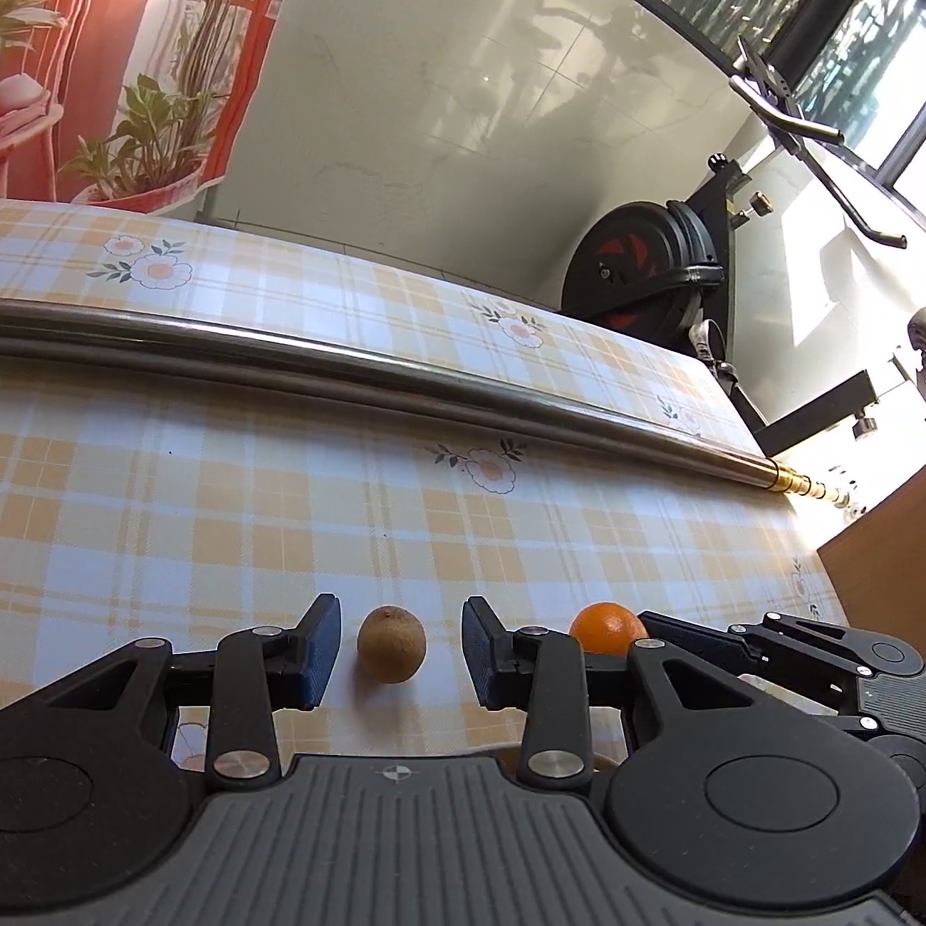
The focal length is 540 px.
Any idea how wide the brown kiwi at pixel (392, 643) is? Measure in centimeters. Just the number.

2.5

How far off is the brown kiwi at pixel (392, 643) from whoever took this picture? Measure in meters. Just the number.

0.181

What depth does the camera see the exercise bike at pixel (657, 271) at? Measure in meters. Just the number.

1.049

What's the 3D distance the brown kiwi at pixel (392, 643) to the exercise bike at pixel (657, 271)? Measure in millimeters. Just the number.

1183

